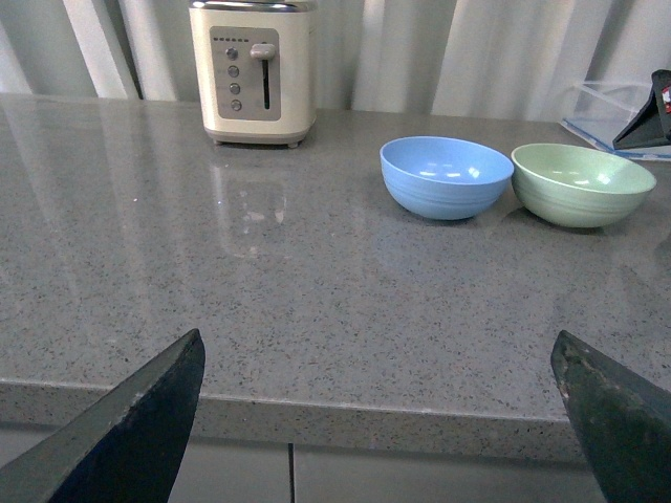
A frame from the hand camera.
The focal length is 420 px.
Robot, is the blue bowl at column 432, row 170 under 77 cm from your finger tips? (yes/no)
yes

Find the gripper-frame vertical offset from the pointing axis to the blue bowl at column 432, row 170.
down: 8.2 cm

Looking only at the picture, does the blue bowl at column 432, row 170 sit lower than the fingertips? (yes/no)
no

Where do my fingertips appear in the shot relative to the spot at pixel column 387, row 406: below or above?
above

